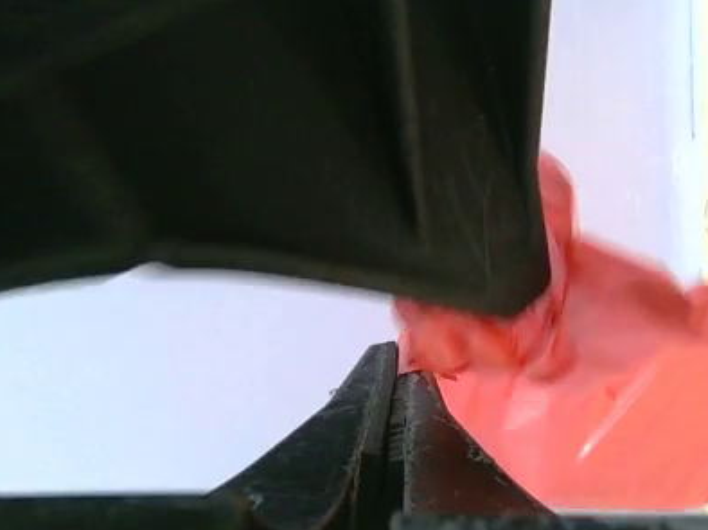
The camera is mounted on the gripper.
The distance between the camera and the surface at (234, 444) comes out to 56 cm.
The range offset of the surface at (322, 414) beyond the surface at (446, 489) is 3 cm.
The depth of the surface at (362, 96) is 9 cm.
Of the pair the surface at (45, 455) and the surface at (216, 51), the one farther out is the surface at (45, 455).
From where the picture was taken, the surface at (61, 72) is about 6 cm away.
